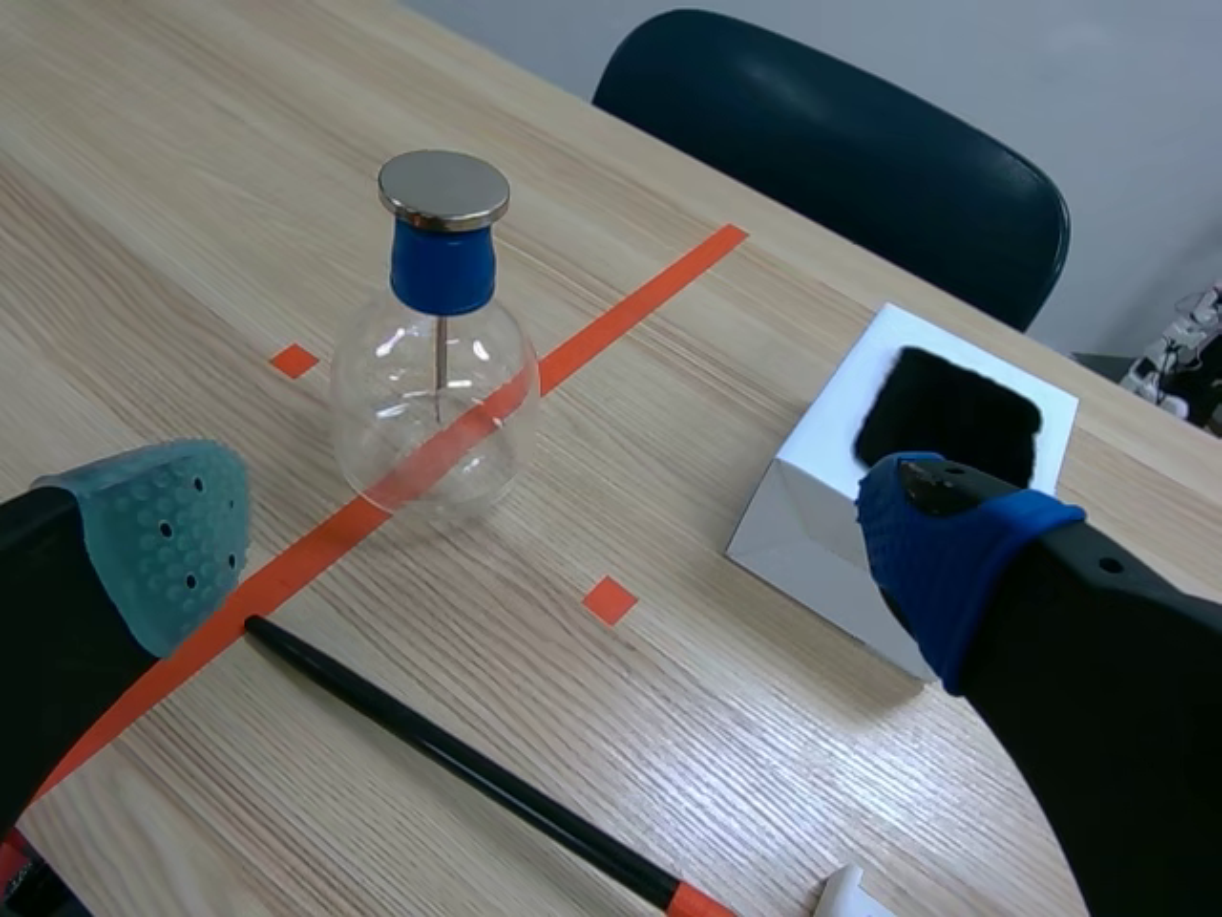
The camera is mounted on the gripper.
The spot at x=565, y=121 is 0.0cm above the table.
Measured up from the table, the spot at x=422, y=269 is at 12.9cm.
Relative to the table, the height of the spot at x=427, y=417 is 7.3cm.
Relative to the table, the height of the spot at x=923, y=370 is 8.2cm.
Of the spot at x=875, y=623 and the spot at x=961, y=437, the spot at x=875, y=623 is lower.
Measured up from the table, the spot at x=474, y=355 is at 9.2cm.
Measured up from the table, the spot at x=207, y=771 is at 0.0cm.
